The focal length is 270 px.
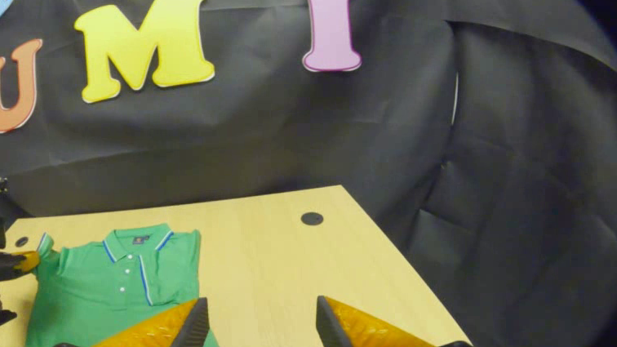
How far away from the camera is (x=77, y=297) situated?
28.7 centimetres

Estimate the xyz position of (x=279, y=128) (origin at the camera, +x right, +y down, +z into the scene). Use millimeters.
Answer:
(-70, -128, 643)

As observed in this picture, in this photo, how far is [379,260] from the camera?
49.2cm

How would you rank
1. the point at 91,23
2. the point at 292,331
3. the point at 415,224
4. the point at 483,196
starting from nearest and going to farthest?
the point at 292,331 < the point at 91,23 < the point at 483,196 < the point at 415,224

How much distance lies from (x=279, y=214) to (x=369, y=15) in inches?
25.51

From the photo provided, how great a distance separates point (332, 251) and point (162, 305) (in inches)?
13.80

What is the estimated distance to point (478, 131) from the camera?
66.1 centimetres

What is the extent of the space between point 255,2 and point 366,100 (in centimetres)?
40.3

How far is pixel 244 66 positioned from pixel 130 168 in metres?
0.41

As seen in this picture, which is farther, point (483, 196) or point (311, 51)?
point (483, 196)

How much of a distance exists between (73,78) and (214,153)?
462 millimetres

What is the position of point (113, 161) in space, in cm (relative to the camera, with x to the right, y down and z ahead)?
(-49.6, -4.5, 53.7)

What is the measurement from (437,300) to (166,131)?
0.71 m

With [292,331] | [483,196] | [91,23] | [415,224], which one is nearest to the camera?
[292,331]

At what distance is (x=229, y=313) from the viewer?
0.35 metres

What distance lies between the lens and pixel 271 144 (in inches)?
25.90

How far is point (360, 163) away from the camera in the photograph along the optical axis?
2.478 ft

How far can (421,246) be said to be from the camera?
91.3 cm

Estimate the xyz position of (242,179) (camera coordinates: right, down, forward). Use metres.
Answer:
(-0.175, 0.017, 0.684)

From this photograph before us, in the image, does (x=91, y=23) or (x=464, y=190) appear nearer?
(x=91, y=23)

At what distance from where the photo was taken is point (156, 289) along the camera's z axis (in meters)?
0.36

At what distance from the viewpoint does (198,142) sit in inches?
23.41

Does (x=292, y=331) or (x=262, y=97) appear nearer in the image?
(x=292, y=331)
